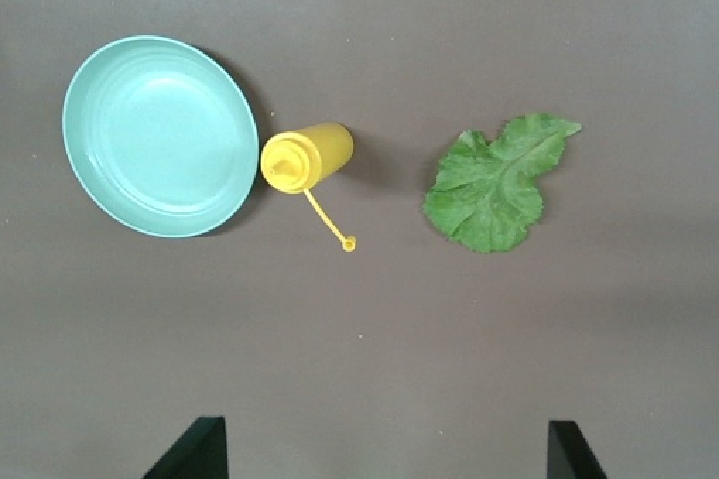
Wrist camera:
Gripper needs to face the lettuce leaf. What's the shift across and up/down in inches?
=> 3.2 to the right; 2.6 up
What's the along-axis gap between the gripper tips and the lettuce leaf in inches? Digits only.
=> 15.3
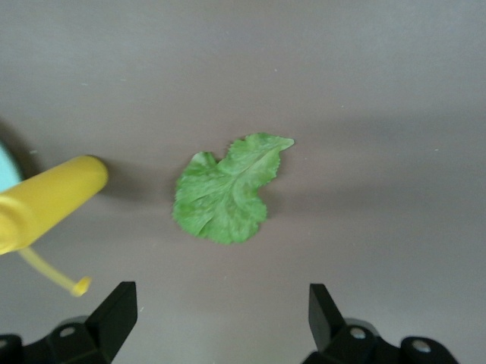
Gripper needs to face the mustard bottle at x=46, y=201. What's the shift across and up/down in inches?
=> 6.2 to the left; 1.4 up
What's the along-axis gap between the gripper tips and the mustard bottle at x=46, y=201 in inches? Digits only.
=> 3.5
